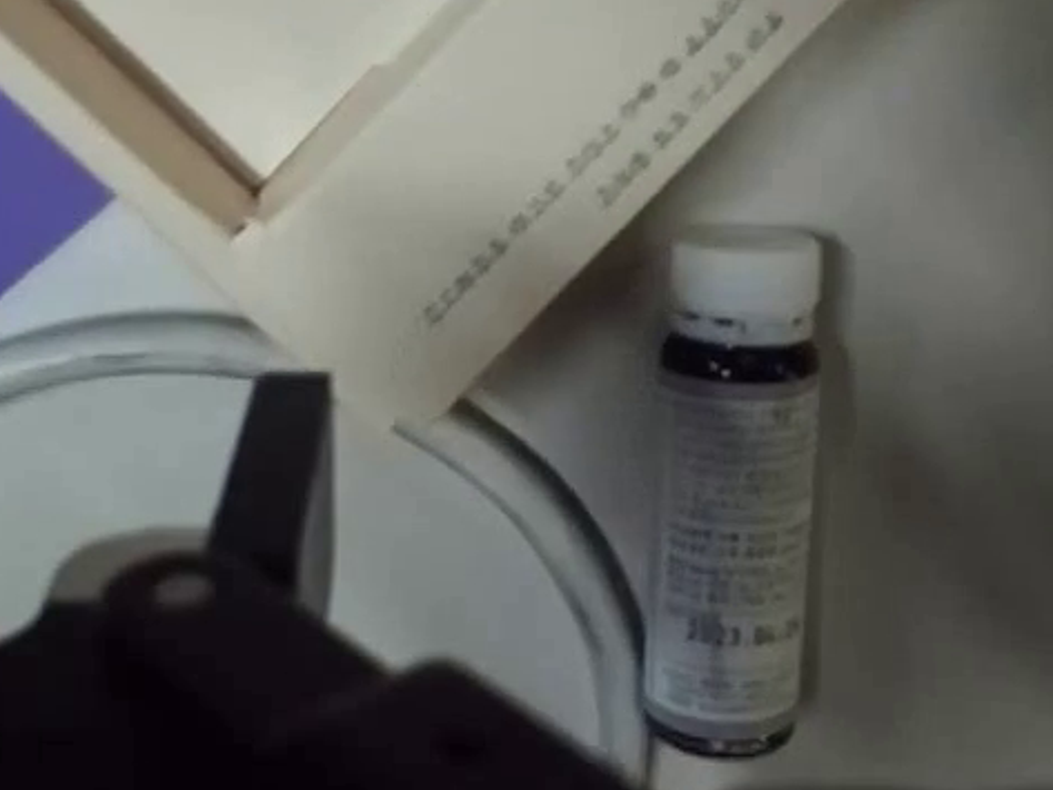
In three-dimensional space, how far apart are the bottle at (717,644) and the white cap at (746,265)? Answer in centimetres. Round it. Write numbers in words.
Six centimetres.
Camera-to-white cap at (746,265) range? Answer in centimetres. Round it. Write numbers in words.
Twenty-four centimetres.
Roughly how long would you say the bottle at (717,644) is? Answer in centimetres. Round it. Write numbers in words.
Eight centimetres.
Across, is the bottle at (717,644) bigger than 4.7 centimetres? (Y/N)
N.
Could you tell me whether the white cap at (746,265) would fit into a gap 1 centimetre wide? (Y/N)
N.
